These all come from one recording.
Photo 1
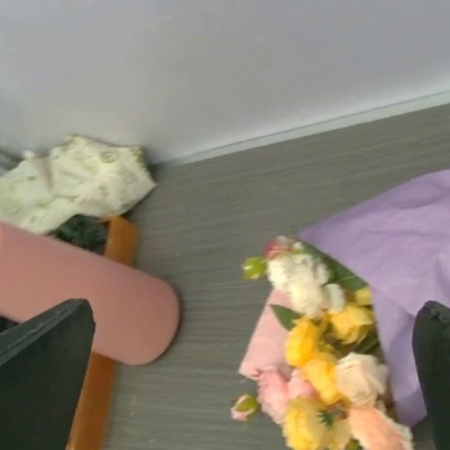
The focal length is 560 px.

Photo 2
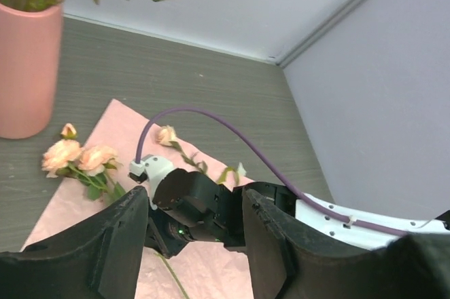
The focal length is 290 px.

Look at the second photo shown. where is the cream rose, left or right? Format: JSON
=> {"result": "left"}
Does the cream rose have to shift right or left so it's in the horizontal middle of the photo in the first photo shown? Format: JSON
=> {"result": "left"}
